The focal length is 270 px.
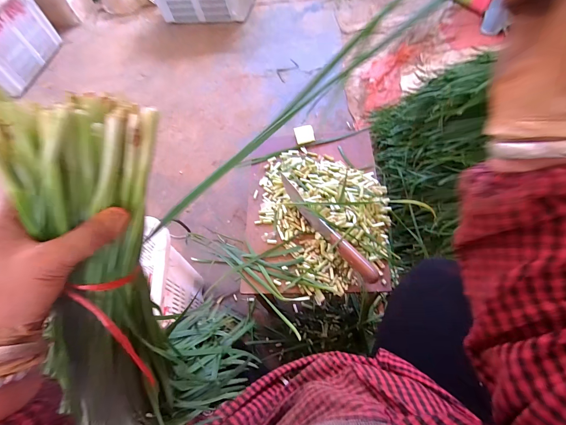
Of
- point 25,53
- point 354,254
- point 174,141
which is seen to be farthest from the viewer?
point 25,53

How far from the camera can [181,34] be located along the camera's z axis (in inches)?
74.25

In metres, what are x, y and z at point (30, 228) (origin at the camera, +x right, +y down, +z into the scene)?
(-0.187, 0.012, 0.202)

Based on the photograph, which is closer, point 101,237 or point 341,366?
point 101,237

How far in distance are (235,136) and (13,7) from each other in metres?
1.693

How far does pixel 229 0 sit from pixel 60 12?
50.54 inches

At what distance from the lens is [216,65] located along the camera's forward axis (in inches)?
65.67

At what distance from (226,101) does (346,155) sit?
3.155 ft

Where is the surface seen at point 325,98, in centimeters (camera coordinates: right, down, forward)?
(21.2, -56.5, 134.2)

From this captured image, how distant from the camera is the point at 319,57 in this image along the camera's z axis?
5.267ft

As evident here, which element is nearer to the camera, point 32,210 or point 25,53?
point 32,210

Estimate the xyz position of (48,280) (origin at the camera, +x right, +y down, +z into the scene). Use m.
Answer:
(-0.169, 0.049, 0.196)

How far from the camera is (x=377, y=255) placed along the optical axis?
577 millimetres

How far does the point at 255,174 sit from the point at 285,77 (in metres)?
0.995

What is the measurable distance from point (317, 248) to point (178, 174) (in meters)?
0.872

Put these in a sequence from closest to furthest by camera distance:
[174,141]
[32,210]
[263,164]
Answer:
[32,210], [263,164], [174,141]

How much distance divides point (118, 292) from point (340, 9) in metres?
2.206

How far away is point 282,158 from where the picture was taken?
0.743m

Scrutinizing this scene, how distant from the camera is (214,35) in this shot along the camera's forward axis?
6.043 feet

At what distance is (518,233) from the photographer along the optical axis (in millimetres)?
206

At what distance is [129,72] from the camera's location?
5.495 feet

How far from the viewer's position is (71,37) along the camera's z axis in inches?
77.74
